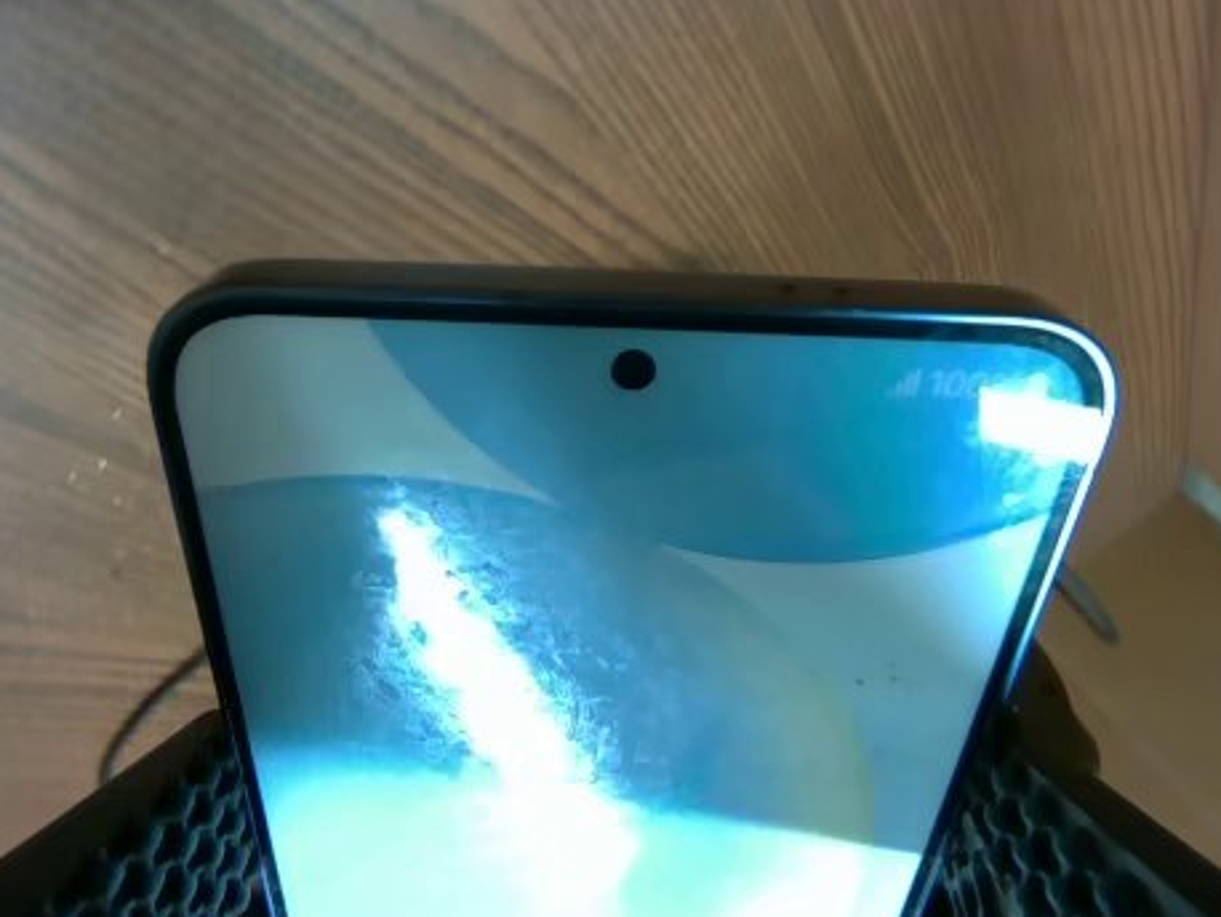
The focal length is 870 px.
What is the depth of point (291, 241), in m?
0.276
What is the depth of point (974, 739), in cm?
8.2
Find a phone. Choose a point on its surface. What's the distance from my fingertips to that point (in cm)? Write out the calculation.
Where the fingertips would meet: pixel (571, 761), depth ~ 9.5 cm
Phone: pixel (625, 523), depth ~ 7.1 cm
Ahead = object depth - fingertip depth = 7.1 - 9.5 = -2.4 cm
Right of the fingertips ~ 0.5 cm
Down from the fingertips ~ -2.8 cm
Total distance = sqrt(ahead**2 + right**2 + down**2) = sqrt((-2.4)**2 + 0.5**2 + (-2.8)**2) = 3.7 cm
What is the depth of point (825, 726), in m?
0.081
